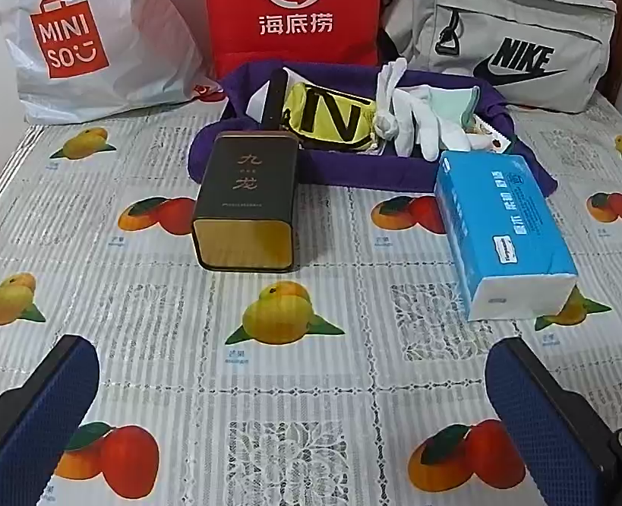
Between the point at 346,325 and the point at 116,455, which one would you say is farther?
the point at 346,325

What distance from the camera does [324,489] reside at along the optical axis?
27.1 centimetres

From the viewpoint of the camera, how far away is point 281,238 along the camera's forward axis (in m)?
0.36

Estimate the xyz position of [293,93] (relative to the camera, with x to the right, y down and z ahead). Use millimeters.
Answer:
(-19, -176, 496)

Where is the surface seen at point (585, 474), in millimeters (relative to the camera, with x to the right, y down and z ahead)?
(49, 41, 66)

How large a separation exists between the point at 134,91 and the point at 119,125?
0.166ft

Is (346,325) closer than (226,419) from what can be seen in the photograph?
No

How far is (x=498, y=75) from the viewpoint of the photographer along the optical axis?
1.854 ft

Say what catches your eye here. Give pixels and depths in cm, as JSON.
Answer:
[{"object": "counter", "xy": [300, 409], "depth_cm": 31.0}, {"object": "purple fabric tray", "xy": [360, 170], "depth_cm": 45.6}]

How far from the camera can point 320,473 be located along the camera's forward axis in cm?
27.8

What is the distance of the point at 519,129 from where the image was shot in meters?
0.56

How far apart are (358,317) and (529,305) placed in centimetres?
14.1

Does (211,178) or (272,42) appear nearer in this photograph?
(211,178)

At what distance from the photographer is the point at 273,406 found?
31.1 centimetres

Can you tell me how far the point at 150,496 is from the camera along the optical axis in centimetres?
26.1

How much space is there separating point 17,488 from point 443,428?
0.28 meters

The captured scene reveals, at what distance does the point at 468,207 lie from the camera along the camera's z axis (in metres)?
0.37

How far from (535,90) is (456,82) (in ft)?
0.40
